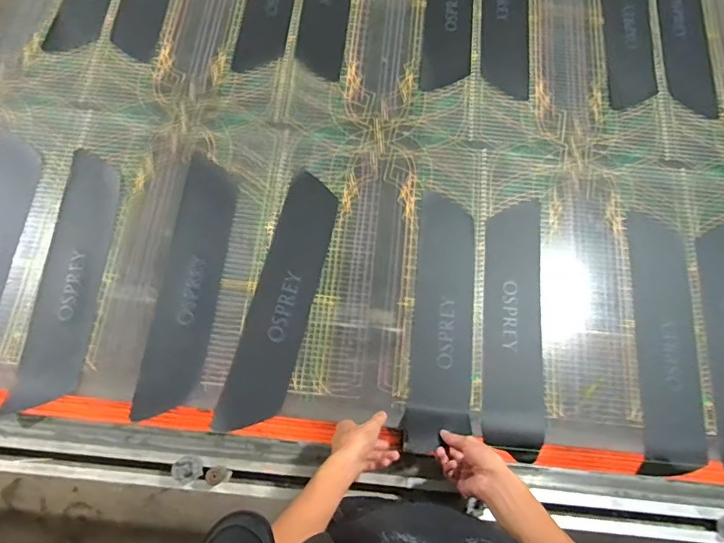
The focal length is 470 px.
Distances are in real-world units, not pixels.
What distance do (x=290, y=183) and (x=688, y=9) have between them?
1007 millimetres

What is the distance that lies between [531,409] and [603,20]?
865mm

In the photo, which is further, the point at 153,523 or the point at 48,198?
the point at 153,523

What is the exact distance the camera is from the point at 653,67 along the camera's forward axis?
40.46 inches

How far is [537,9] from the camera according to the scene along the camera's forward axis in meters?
1.038

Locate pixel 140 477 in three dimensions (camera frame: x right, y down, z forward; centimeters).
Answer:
(-33.8, 31.5, 72.6)

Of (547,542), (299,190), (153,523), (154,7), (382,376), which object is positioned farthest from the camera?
(153,523)

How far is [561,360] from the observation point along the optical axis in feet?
2.741

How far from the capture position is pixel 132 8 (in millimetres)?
1021

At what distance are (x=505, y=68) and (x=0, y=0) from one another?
1.084 m

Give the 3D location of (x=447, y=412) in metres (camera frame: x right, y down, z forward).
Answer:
(0.144, 0.237, 0.788)

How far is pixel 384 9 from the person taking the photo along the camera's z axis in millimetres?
1023

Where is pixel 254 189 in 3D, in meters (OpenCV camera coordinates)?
(-0.202, -0.155, 0.895)

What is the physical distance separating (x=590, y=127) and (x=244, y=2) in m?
0.780

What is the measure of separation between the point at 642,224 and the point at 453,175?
1.274ft

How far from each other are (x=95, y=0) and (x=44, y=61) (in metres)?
0.178

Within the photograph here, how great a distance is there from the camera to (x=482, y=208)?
903mm

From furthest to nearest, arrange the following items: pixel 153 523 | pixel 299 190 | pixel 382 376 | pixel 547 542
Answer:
pixel 153 523, pixel 299 190, pixel 382 376, pixel 547 542

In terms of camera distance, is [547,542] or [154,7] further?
[154,7]

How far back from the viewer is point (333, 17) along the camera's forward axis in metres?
1.024

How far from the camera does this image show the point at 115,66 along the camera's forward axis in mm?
973

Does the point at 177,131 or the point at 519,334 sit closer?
the point at 519,334

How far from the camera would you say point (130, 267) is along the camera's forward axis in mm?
848
